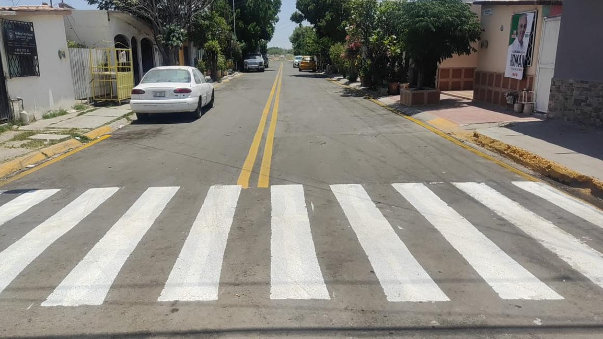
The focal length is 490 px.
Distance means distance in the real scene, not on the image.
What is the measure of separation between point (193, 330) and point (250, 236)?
2.03 meters

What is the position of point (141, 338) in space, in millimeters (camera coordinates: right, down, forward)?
(-1224, 1290, 3699)

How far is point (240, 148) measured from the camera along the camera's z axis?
1086 centimetres

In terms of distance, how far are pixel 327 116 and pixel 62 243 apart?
1157 cm

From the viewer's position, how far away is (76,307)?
13.6ft

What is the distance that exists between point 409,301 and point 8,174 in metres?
8.08

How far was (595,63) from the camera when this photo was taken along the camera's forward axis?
37.1ft

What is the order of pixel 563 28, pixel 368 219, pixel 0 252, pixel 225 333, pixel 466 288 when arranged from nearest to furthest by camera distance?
pixel 225 333 < pixel 466 288 < pixel 0 252 < pixel 368 219 < pixel 563 28

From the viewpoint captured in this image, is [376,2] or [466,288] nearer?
[466,288]

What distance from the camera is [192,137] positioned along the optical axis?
12.4m

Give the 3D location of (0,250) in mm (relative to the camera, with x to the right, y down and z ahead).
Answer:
(-3371, 914, 5392)

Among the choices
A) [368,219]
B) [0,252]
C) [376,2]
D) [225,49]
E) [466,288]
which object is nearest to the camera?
[466,288]

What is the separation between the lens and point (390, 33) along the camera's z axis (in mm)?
24079

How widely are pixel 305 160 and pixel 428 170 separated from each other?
236 cm

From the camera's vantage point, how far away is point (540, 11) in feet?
49.1

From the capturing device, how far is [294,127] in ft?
45.1

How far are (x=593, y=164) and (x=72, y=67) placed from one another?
53.7 ft

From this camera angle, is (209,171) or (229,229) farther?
(209,171)

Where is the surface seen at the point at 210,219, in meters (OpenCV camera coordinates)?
(-1.18, 0.65, 6.34)

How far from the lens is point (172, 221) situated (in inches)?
246

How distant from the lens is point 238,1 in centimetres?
5567

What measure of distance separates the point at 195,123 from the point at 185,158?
5.02 meters

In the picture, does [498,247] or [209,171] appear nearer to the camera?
[498,247]
